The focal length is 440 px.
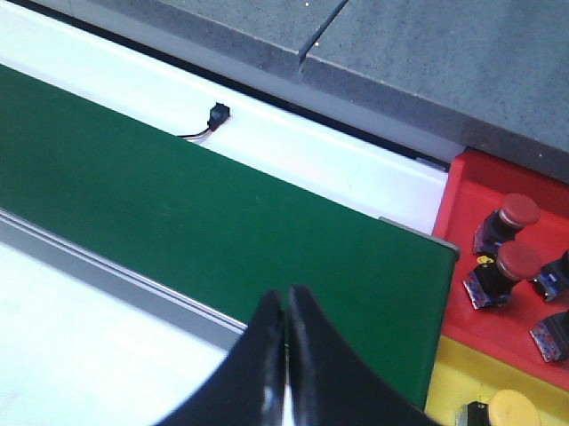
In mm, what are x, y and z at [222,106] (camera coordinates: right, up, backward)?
(-77, 128, -577)

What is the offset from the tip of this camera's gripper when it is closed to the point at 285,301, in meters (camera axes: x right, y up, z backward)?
(0.000, -0.031, -0.165)

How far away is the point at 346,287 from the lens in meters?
0.37

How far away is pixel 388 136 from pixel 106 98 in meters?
0.37

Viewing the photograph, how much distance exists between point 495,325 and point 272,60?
0.39 m

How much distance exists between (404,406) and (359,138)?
1.758 feet

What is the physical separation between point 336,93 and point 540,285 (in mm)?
309

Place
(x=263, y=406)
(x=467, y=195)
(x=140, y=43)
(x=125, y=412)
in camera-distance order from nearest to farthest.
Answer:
(x=263, y=406), (x=125, y=412), (x=467, y=195), (x=140, y=43)

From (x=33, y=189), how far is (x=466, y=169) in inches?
18.53

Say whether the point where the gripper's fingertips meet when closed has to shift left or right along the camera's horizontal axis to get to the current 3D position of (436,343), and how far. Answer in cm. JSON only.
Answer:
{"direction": "right", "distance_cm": 11.9}

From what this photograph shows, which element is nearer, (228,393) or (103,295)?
(228,393)

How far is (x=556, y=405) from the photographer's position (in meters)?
0.38

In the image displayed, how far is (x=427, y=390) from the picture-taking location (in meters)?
0.32

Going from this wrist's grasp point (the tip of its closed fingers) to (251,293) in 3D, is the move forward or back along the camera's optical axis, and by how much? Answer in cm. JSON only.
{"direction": "forward", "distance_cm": 23.7}

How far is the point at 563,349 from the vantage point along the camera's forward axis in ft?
1.29

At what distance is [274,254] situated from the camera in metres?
0.38

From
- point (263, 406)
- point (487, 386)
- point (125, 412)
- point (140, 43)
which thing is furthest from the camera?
point (140, 43)

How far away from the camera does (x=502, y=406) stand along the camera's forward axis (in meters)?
0.32

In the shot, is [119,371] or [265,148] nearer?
[119,371]

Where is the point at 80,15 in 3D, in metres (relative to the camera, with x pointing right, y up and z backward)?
(-0.292, 0.272, -0.641)

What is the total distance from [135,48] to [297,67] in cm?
26.2

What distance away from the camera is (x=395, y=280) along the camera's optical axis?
37.5 centimetres

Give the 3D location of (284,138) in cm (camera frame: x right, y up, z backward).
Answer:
(0.3, 8.3, -56.5)

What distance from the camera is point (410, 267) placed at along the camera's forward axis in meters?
0.39

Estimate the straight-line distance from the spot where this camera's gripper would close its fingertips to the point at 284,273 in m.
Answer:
0.25

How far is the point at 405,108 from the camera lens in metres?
0.51
